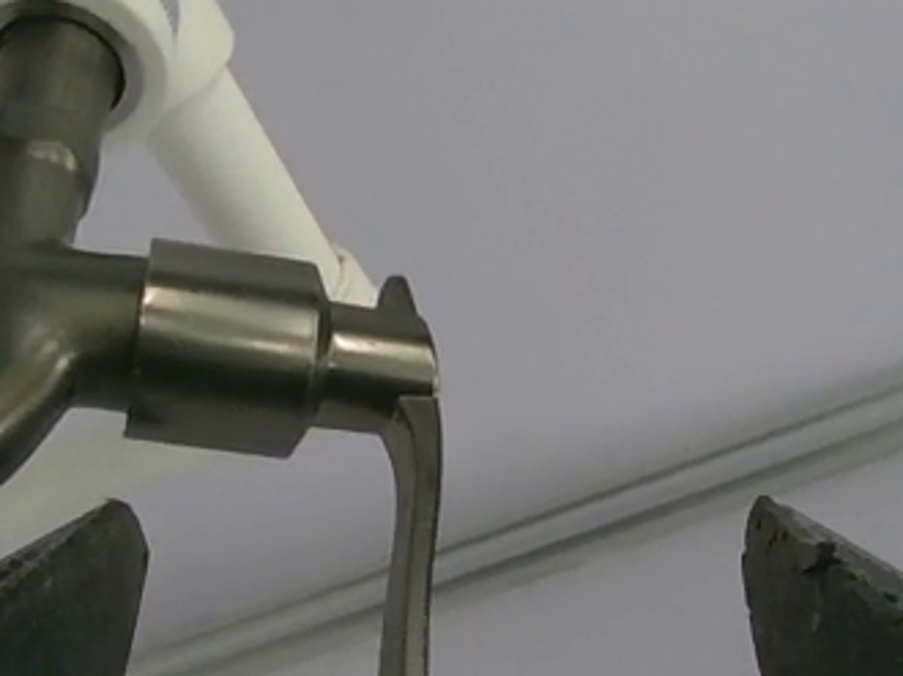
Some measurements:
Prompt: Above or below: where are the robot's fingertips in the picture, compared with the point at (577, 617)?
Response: The robot's fingertips appear above the point at (577, 617) in the picture.

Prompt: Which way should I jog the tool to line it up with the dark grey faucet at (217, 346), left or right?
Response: For alignment with the dark grey faucet at (217, 346), the direction of travel is left.

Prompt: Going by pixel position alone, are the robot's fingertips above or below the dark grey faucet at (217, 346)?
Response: In the shot, the robot's fingertips are below the dark grey faucet at (217, 346).

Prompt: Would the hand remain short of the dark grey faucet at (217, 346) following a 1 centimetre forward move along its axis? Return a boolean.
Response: True

